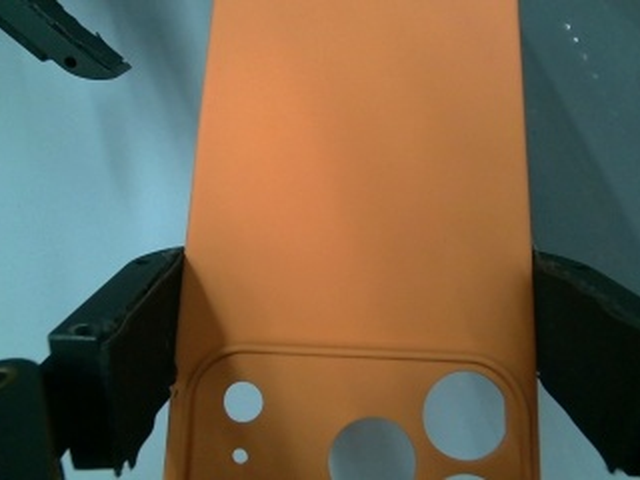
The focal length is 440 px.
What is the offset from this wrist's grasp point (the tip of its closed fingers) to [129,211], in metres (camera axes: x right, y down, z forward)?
(-0.084, -0.018, 0.064)

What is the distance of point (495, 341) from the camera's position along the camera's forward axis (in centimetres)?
8.1

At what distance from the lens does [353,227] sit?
8.4 cm

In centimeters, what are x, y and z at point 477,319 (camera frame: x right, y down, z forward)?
(2.9, 1.5, 8.1)

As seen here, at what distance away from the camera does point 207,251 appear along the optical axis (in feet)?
0.275

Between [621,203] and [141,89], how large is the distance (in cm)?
20.7

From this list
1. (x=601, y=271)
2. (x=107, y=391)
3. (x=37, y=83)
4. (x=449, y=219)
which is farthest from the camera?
(x=37, y=83)

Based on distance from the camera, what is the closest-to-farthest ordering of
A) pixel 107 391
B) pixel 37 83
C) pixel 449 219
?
pixel 107 391, pixel 449 219, pixel 37 83

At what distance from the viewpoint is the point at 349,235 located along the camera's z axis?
8.3cm

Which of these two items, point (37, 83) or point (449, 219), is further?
point (37, 83)

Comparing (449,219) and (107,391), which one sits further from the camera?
(449,219)

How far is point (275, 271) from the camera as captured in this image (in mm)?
82

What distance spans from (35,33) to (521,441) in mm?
153

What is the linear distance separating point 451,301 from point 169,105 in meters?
0.157

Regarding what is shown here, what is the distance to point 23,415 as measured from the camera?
5.0 cm

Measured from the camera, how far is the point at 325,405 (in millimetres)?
77

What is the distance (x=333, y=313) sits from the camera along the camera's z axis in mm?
80

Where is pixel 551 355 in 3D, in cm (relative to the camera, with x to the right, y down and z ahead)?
(4.2, 2.1, 8.0)

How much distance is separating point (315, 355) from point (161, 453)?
0.351ft

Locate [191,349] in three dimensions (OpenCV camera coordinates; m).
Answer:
(-0.024, 0.020, 0.081)

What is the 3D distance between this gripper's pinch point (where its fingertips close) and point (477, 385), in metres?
0.084

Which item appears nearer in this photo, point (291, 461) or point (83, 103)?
point (291, 461)

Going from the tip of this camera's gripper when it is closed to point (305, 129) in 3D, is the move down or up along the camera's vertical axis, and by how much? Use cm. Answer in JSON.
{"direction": "up", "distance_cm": 2.9}

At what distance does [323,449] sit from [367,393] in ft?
0.040

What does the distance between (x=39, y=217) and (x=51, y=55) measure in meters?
0.080

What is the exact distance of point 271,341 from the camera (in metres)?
0.080

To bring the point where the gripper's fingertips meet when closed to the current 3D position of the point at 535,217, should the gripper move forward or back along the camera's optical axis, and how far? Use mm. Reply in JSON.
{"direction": "forward", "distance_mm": 61}
